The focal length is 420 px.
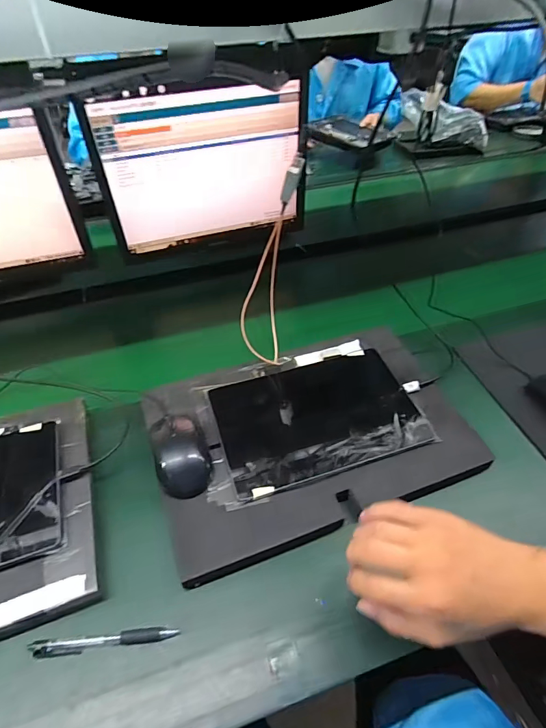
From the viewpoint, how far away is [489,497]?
1.619ft

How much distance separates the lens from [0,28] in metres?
0.312

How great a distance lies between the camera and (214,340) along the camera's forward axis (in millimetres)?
915

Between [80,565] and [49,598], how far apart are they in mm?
37

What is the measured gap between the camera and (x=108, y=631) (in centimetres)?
40.1

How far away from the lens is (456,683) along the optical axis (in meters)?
0.552

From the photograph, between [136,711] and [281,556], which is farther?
[281,556]

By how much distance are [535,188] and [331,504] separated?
49.06 inches

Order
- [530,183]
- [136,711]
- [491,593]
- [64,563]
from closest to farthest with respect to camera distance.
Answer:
[491,593], [136,711], [64,563], [530,183]

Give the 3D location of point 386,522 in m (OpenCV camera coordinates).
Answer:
(0.094, 0.132, 0.348)

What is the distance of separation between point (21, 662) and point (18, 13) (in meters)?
0.543

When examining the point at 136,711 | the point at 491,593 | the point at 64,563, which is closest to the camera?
the point at 491,593

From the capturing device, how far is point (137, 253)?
0.780 metres

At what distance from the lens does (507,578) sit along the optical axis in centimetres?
31.8

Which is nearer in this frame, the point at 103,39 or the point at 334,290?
the point at 103,39

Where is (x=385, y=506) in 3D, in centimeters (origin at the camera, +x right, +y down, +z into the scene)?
(9.7, 12.3, 36.5)

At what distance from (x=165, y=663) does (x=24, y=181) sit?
2.291ft

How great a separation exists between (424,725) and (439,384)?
0.421 metres

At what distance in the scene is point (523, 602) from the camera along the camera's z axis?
1.016 feet

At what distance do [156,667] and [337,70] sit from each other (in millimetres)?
1517

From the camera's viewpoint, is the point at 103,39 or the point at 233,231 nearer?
the point at 103,39

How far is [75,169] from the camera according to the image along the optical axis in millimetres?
665

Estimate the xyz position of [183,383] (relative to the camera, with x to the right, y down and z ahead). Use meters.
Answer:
(-0.128, 0.028, 0.603)
